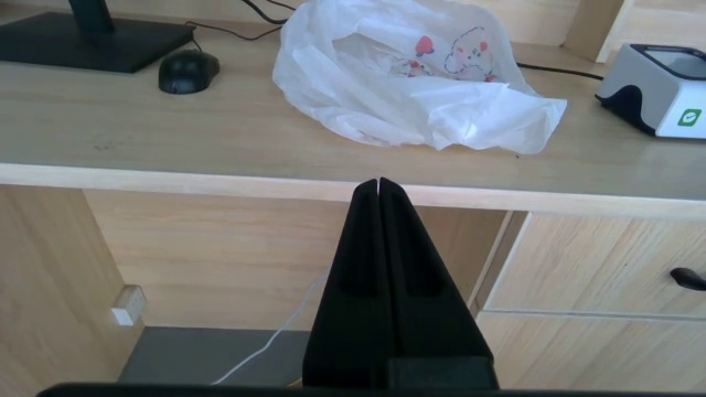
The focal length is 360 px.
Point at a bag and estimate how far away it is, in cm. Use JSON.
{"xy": [430, 88], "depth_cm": 22.6}
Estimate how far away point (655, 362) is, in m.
0.412
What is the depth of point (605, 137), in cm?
35.9
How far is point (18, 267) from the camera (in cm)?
67.6
